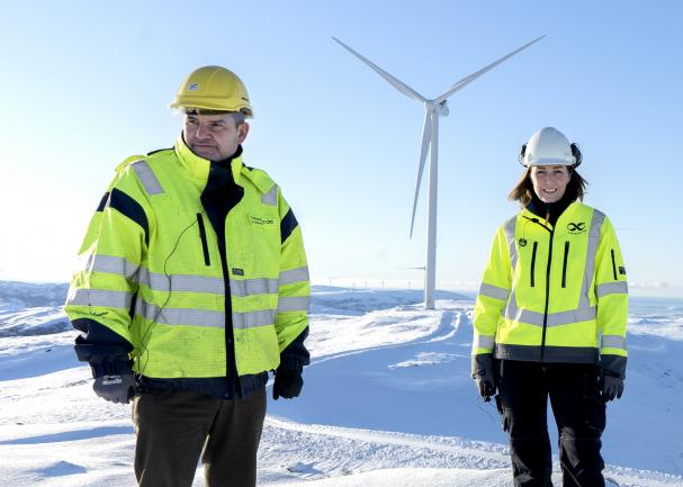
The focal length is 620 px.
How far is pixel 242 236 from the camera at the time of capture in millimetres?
2584

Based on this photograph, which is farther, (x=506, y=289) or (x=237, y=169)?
(x=506, y=289)

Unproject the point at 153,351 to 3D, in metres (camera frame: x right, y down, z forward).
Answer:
(-0.71, 0.41, 2.34)

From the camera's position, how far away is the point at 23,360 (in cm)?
1883

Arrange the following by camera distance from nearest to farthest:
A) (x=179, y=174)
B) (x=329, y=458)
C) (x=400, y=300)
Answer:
1. (x=179, y=174)
2. (x=329, y=458)
3. (x=400, y=300)

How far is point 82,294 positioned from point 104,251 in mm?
172

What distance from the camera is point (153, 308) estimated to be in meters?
2.38

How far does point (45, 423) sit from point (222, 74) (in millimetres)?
6022

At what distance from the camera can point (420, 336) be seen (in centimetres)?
1406

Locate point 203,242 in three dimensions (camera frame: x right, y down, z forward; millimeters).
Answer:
(-549, -4, 2465)

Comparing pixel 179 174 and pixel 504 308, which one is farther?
pixel 504 308

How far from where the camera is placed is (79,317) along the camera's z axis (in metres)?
2.22

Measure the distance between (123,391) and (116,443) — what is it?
143 inches

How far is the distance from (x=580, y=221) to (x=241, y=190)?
194 centimetres

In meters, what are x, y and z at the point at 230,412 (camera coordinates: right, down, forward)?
(-0.45, 0.68, 2.50)

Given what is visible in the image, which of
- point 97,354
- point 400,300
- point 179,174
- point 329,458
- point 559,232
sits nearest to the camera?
point 97,354

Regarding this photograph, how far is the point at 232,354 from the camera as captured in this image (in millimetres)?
2436

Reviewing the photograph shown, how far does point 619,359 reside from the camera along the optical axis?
10.7ft

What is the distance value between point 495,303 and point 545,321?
1.13 ft

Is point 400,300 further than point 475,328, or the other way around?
point 400,300

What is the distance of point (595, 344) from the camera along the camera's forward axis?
3346 millimetres

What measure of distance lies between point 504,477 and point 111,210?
273 centimetres

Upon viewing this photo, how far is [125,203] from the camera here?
2.37 m
